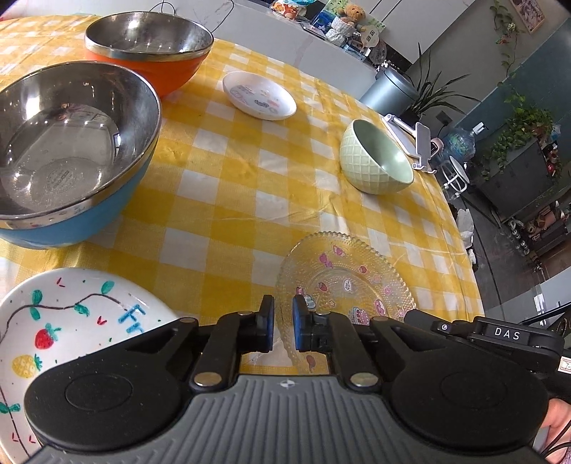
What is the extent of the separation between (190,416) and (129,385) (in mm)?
20

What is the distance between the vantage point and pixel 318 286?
192 mm

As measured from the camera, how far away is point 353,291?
0.673ft

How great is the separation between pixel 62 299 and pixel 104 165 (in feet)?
0.250

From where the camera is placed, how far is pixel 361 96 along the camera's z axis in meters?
1.392

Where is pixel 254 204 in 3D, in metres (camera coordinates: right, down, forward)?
(-0.025, -0.027, 0.210)

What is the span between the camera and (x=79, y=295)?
10.6 centimetres

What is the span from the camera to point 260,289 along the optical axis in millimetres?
176

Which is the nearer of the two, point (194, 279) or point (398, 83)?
point (194, 279)

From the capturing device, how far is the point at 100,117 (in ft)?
0.392

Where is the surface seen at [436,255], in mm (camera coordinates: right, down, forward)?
(207, 23, 325)

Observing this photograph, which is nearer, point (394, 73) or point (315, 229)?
point (315, 229)

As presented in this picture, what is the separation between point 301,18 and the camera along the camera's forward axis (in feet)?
3.741

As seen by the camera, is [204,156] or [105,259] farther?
[204,156]

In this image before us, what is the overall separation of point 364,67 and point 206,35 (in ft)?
4.622

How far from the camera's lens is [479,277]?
1.345 metres

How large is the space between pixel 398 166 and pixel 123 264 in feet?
0.989
